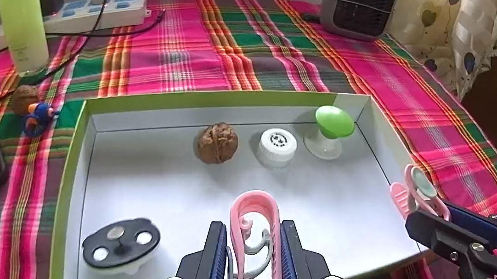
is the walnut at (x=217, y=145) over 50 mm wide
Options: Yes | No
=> No
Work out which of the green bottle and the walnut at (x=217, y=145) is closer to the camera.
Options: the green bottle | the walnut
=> the walnut
